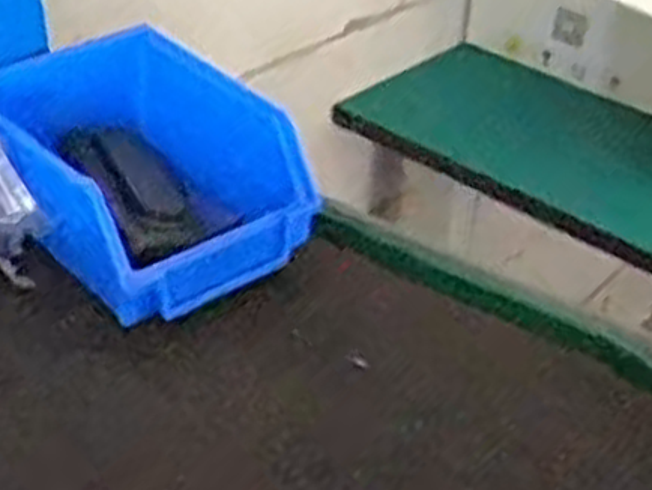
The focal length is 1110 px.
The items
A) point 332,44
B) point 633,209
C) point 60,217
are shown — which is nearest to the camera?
point 60,217

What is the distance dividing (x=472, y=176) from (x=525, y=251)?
146mm

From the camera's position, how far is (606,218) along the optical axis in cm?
79.5

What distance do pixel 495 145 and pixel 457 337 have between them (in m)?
0.35

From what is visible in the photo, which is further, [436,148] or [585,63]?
[585,63]

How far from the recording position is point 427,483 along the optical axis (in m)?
0.54

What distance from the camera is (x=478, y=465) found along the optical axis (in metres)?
0.52

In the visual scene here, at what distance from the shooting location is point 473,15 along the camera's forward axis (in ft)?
3.45

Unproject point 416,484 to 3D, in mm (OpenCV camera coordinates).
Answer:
(45, 118, 545)

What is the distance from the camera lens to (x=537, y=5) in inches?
37.69

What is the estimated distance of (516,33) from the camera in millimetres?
1015

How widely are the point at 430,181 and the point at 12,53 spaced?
0.50 m

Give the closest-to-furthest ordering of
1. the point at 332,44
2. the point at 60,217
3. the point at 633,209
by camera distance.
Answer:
the point at 60,217
the point at 633,209
the point at 332,44

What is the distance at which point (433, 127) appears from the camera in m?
0.85

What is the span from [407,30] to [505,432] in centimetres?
53.2

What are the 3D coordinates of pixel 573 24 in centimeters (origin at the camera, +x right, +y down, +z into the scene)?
(20.9, -18.6, 93.6)

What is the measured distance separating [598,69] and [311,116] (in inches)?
10.03

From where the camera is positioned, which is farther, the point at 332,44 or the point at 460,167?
the point at 332,44

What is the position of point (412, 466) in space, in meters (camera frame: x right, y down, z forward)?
(0.042, 0.109, 0.544)

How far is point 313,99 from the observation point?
99.6 cm

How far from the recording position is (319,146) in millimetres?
1021

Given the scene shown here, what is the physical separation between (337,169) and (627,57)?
0.917ft

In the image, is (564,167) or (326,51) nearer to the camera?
(564,167)
